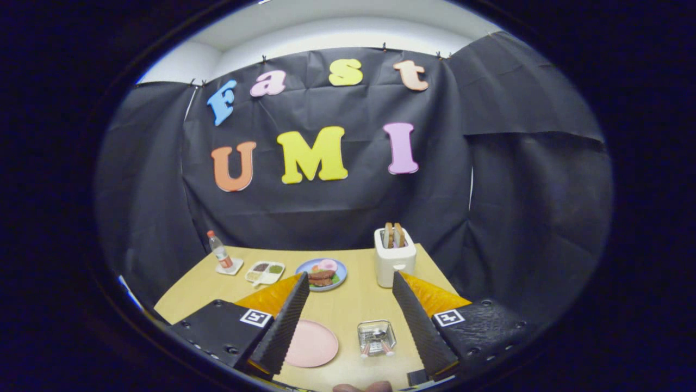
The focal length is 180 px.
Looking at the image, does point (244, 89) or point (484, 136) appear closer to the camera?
point (484, 136)

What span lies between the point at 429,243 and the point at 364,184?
0.55m

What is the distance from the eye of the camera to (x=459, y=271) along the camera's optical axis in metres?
0.89

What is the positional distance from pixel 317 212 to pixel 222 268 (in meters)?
0.60

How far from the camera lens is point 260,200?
2.833 feet

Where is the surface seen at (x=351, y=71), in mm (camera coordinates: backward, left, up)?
(-799, 10, 915)

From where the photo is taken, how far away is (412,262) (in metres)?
0.49

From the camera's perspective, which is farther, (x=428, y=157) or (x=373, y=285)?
(x=428, y=157)

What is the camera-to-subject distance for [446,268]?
93.9 centimetres

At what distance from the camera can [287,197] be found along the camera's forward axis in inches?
34.49

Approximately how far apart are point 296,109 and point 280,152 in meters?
0.30

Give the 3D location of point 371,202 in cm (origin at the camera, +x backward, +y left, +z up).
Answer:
(-89.9, -9.5, -1.8)

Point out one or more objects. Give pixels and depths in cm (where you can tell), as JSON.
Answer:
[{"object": "small white tray", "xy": [265, 272], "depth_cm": 59.2}, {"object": "pink plate", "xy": [311, 343]}, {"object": "wire cutlery holder", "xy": [376, 336]}, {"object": "wooden table", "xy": [353, 302], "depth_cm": 46.6}, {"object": "white coaster", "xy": [229, 267], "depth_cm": 56.5}, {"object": "white toaster", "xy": [395, 262], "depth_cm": 48.0}]

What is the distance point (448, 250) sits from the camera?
3.014ft

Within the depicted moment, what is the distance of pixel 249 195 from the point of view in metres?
0.85

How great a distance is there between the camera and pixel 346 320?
1.262 feet

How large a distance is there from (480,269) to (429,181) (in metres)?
0.66

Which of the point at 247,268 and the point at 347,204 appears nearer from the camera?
the point at 247,268
